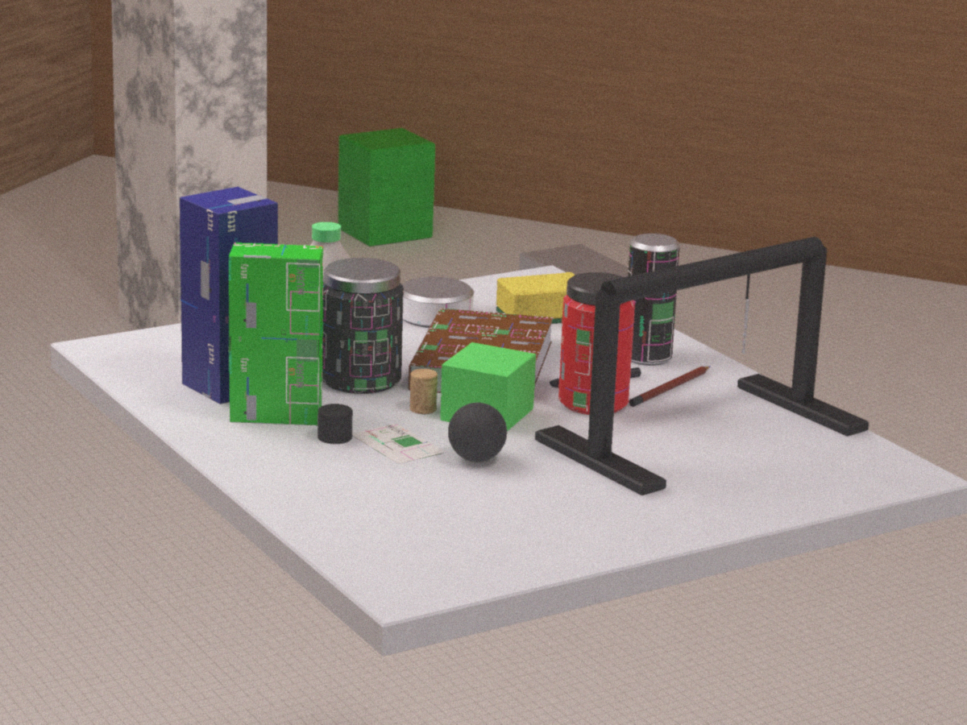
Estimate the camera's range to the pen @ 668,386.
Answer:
About 2.36m.
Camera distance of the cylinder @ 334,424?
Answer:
About 2.19m.
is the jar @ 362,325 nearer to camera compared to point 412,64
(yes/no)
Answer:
Yes.
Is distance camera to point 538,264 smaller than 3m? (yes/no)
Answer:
No.
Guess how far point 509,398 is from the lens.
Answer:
About 2.24m.
